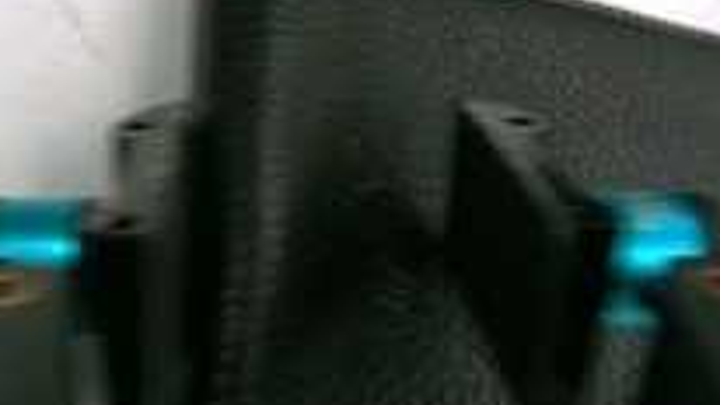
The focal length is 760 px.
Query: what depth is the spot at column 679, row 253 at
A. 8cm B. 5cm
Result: A. 8cm
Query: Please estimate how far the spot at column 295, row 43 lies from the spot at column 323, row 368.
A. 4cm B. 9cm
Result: A. 4cm
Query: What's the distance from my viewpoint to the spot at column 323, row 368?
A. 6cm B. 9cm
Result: B. 9cm
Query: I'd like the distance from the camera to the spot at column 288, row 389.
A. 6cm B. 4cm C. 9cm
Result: C. 9cm
